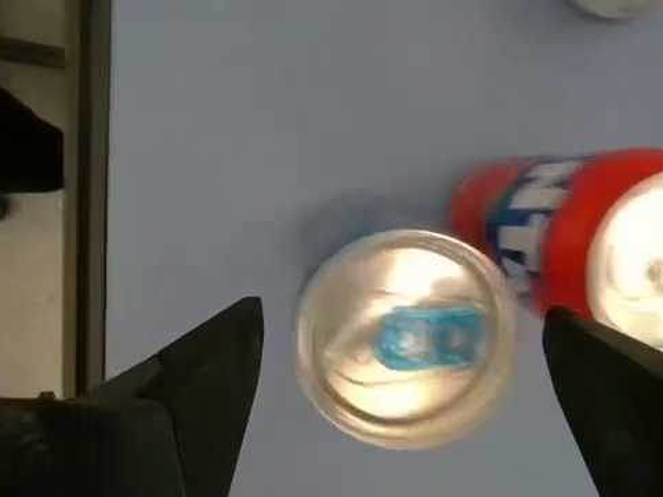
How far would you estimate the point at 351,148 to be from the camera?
0.217 metres

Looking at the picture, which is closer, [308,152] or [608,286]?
[608,286]

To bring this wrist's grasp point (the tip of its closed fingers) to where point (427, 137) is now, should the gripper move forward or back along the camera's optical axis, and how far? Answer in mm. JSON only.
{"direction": "forward", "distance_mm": 110}

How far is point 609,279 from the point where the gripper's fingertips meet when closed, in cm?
5.3

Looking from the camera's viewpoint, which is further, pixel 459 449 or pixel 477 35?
pixel 459 449

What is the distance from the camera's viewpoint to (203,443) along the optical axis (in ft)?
0.241

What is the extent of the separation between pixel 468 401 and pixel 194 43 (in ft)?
0.629

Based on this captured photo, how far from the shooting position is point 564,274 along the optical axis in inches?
4.71

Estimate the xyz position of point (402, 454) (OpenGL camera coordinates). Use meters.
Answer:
(0.039, -0.111, -0.237)

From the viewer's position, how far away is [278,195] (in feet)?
0.712

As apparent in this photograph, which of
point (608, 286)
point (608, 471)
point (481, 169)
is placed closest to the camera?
point (608, 471)

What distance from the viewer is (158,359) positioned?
75mm

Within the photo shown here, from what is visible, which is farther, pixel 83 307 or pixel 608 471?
pixel 83 307

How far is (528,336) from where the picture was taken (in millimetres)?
233

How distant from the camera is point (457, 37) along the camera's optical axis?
210mm

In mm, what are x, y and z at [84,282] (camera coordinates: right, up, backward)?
(-110, -15, -210)

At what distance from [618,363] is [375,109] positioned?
16.7 centimetres

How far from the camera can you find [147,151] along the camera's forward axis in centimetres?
21.3

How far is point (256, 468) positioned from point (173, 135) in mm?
172

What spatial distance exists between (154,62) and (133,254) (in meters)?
0.089

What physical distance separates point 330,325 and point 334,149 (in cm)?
13.2

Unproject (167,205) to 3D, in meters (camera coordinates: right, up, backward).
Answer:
(-0.076, 0.020, -0.216)

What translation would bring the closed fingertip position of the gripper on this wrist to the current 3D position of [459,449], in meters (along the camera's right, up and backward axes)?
(0.050, -0.091, -0.130)

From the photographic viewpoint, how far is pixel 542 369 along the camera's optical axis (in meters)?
0.235

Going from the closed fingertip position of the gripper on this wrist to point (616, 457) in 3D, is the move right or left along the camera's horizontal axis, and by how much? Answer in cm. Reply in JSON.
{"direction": "right", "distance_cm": 3.1}

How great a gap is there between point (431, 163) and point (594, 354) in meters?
0.151

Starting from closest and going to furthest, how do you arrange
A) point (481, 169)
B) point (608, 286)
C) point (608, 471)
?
1. point (608, 471)
2. point (608, 286)
3. point (481, 169)
